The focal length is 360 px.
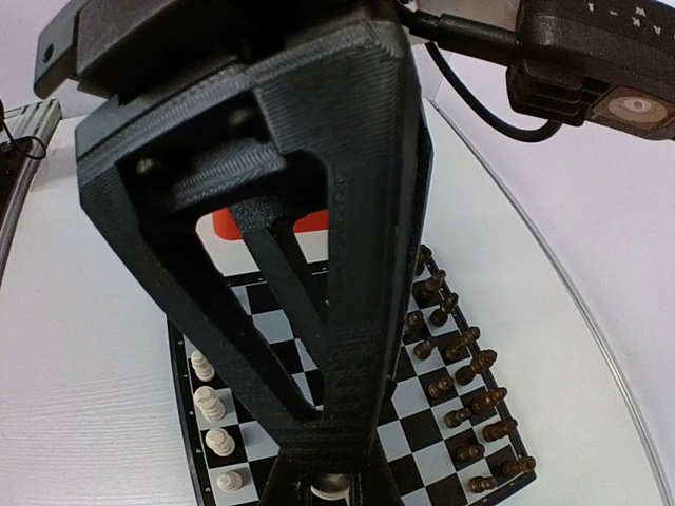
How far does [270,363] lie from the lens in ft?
0.230

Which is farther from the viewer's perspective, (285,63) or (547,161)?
(547,161)

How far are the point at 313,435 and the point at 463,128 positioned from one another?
70.5cm

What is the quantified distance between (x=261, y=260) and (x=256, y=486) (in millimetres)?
212

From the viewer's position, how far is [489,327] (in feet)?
1.216

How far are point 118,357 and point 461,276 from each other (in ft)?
1.233

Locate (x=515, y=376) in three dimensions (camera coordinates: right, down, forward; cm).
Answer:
(19.7, 13.1, 33.6)

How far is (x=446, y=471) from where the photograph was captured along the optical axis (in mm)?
256

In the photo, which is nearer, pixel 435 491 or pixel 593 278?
pixel 435 491

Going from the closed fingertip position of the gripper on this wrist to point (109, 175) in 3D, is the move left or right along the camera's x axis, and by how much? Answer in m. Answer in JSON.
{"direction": "left", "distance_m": 0.039}

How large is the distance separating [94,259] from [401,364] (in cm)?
33.6

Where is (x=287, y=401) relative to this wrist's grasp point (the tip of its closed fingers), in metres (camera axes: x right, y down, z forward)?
(-0.008, -0.023, -0.025)

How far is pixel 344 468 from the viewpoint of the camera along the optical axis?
2.77 inches

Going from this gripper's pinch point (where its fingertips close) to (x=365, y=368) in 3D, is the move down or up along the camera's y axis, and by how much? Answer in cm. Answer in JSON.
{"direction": "up", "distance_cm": 3.2}

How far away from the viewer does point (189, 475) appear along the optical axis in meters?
0.237

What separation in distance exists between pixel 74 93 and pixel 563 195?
31.93 inches

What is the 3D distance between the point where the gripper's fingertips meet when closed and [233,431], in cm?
19.7

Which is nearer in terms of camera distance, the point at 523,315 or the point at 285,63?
the point at 285,63

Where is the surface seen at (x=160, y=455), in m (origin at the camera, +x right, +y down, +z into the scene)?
(-0.138, 0.165, 0.242)

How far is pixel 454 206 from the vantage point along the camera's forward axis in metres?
0.485

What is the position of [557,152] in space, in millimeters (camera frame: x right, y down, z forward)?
(341, -152, 457)

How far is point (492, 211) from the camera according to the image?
19.40 inches

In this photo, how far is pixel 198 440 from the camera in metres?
0.244

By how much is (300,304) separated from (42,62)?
0.092 meters

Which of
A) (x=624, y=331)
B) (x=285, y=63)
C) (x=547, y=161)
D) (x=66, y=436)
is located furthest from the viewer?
(x=547, y=161)

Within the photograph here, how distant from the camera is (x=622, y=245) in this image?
0.372 metres

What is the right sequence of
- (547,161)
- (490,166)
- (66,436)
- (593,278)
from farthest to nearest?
(490,166) > (547,161) > (593,278) > (66,436)
